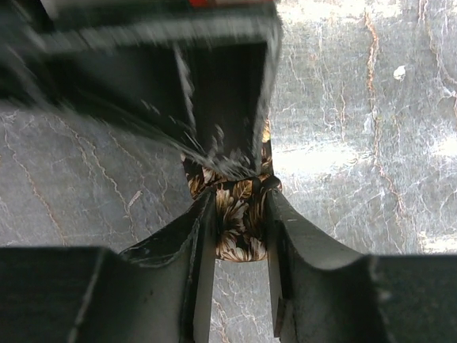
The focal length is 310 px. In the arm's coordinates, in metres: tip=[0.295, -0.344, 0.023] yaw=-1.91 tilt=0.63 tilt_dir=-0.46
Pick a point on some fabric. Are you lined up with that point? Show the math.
Fabric: pixel (239, 198)
Going straight down, the gripper lands at: (241, 192)
Error right in the picture: about -0.002 m
Error up in the picture: about 0.002 m
Picture right, in the arm's axes = (cos(yaw), sin(yaw)) = (cos(-1.91), sin(-1.91)) = (-0.333, -0.943)
Picture up, in the arm's axes = (-sin(yaw), cos(yaw)) = (0.943, -0.333)
Move = error right * picture right + error up * picture up = -0.002 * (-0.333, -0.943) + 0.002 * (0.943, -0.333) = (0.003, 0.001) m
Goal = tip + move = (0.295, -0.344) + (0.003, 0.001) = (0.298, -0.343) m
Distance to move = sqrt(0.003^2 + 0.001^2) = 0.003 m
Lined up (within 0.02 m)? 0.003 < 0.02, so yes
